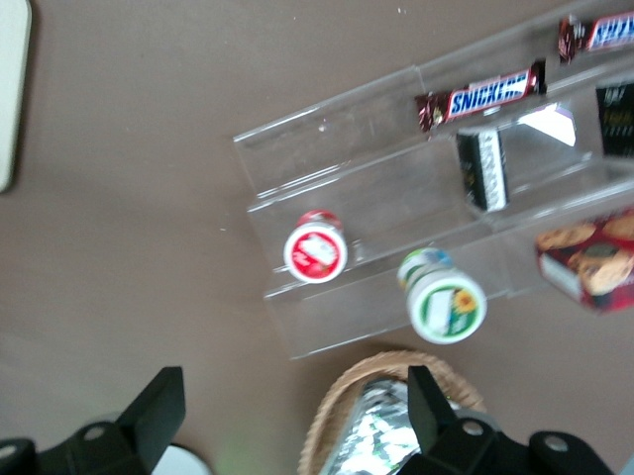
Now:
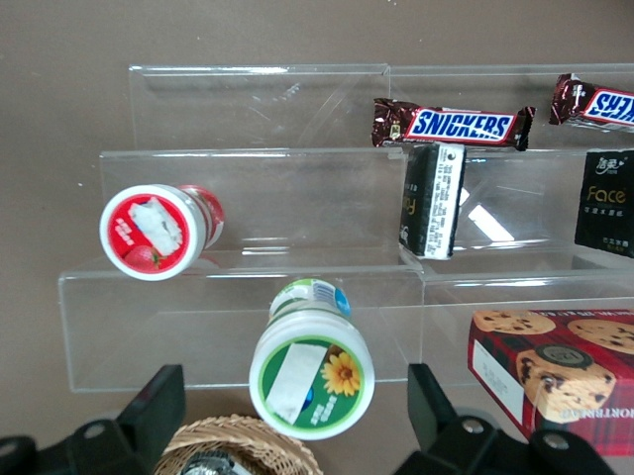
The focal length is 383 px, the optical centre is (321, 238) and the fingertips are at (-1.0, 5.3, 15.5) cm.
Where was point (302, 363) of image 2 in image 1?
[440, 302]
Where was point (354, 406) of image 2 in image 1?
[476, 316]
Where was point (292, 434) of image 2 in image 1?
[446, 340]
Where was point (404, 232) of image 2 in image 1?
[470, 196]
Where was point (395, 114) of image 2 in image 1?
[433, 104]
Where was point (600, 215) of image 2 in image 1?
[617, 134]
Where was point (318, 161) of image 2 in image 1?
[391, 163]
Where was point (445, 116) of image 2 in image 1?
[473, 92]
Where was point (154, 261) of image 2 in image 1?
[323, 270]
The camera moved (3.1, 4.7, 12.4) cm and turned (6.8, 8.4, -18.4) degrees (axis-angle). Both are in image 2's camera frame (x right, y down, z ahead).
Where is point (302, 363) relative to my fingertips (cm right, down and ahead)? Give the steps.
Same point in image 1: (440, 302)
Lens distortion: small
Corrected for the turn = (440, 302) rotated by (-6.8, -8.4, 18.4) degrees = (351, 372)
Shift in x = 351 - 302 = 49 px
Pixels from centre = 351 - 321 = 30 px
Depth = (focal length · move right - pixels from centre · move ahead) / shift = (383 · 3.1 - 30 · 12.4) / 49 = (1187.3 - 372) / 49 = 815.3 / 49 = 16.6 cm
Right of the camera = (x - centre x) · depth / focal length = (302 - 321) · 16.6 / 383 = -0.8 cm
Down from the camera = (y - centre y) · depth / focal length = (363 - 238) · 16.6 / 383 = 5.4 cm
From the fingertips = (right, down, depth) - fingertips = (-0.8, 5.4, 16.6) - (-1.0, 5.3, 15.5) = (0.2, 0.1, 1.1) cm
Would closing now pinch that exact spot? maybe
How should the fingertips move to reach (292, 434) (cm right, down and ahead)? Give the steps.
Same point in image 1: (446, 340)
Lens distortion: small
Corrected for the turn = (446, 340) rotated by (-6.8, -8.4, 18.4) degrees = (345, 412)
Shift in x = 345 - 292 = 53 px
Pixels from centre = 345 - 321 = 24 px
Depth = (focal length · move right - pixels from centre · move ahead) / shift = (383 · 3.1 - 24 · 12.4) / 53 = (1187.3 - 297.6) / 53 = 889.7 / 53 = 16.8 cm
Right of the camera = (x - centre x) · depth / focal length = (292 - 321) · 16.8 / 383 = -1.3 cm
Down from the camera = (y - centre y) · depth / focal length = (434 - 238) · 16.8 / 383 = 8.6 cm
From the fingertips = (right, down, depth) - fingertips = (-1.3, 8.6, 16.8) - (-1.0, 5.3, 15.5) = (-0.3, 3.3, 1.3) cm
Would closing now pinch that exact spot? no
